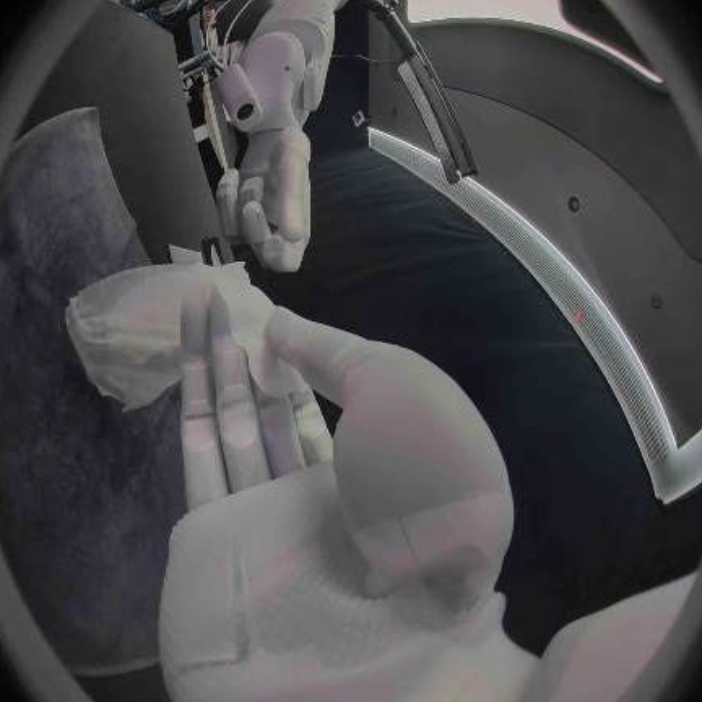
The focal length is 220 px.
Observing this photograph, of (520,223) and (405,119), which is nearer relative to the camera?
(520,223)

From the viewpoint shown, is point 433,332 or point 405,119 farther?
point 405,119

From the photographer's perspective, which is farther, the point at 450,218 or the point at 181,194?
the point at 450,218

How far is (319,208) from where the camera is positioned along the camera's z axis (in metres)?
1.540

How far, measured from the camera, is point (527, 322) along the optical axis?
0.998 meters

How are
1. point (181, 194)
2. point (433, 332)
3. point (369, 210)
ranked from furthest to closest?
point (369, 210) → point (433, 332) → point (181, 194)

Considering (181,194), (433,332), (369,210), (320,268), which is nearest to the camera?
(181,194)

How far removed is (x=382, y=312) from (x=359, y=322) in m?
0.123

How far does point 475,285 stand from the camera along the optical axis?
1.136 m

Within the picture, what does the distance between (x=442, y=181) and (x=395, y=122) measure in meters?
0.882

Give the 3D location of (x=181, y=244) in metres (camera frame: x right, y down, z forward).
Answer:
(-0.290, -0.149, 0.291)

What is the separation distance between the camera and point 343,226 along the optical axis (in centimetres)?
141.0

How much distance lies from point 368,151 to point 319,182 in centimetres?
88.6

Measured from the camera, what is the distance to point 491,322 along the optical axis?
3.331 ft

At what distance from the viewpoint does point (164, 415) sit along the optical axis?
0.175m

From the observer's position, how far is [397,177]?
178.0 cm

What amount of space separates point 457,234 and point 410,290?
627 millimetres

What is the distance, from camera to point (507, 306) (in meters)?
1.057

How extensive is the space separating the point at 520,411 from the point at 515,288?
671 millimetres

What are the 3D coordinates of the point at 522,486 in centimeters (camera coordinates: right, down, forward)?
(70.4, 43.8, 66.1)

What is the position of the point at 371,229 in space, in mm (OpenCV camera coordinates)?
(136, -653, 1386)

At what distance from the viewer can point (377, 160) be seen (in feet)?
6.583

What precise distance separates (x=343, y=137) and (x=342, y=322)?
7.194 ft
